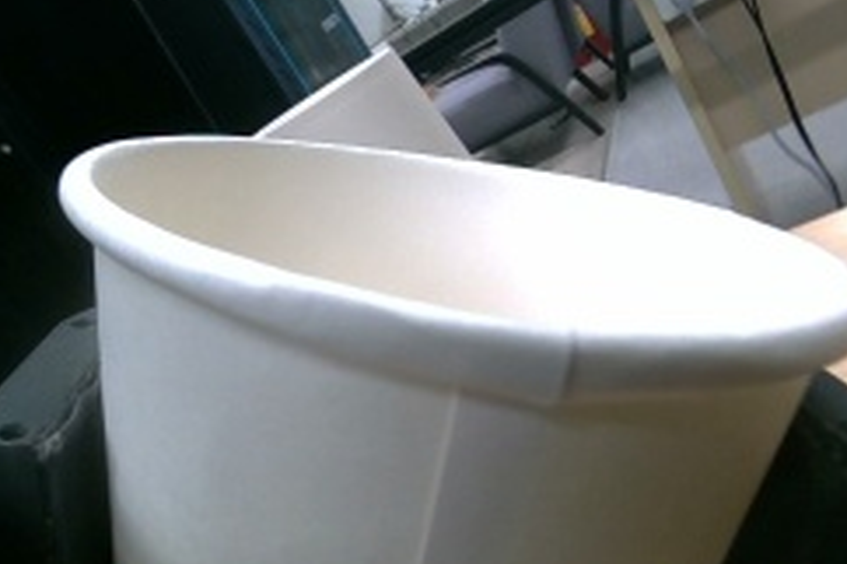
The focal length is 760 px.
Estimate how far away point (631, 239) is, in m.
0.096
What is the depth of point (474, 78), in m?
3.322
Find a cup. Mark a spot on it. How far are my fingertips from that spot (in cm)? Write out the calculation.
Where the fingertips would meet: at (394, 352), depth ≈ 11.2 cm
Cup: at (435, 450), depth ≈ 4.9 cm
Ahead = object depth − fingertip depth = 4.9 − 11.2 = -6.3 cm
Right of the fingertips ≈ -0.2 cm
Down from the fingertips ≈ 0.3 cm
Total distance = √(ahead² + right² + down²) = √((-6.3)² + (-0.2)² + 0.3²) = 6.3 cm
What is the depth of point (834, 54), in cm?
125.5
